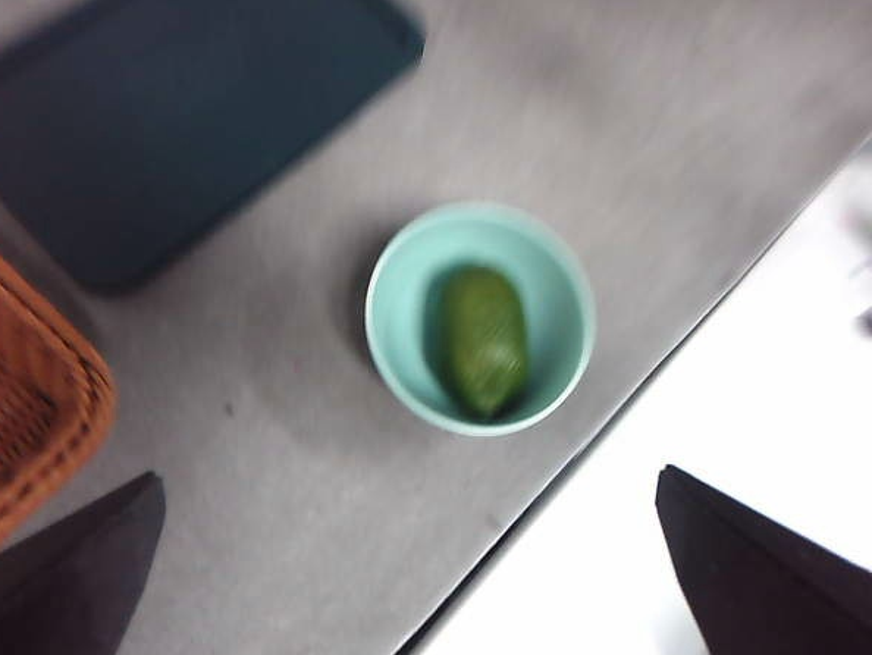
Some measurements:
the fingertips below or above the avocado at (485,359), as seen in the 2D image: Below
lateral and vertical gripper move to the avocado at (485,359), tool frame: Right 36 mm, down 64 mm
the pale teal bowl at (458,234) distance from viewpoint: 370 mm
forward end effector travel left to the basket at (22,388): 204 mm
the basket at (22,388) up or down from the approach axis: Down
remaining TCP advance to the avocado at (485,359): 208 mm
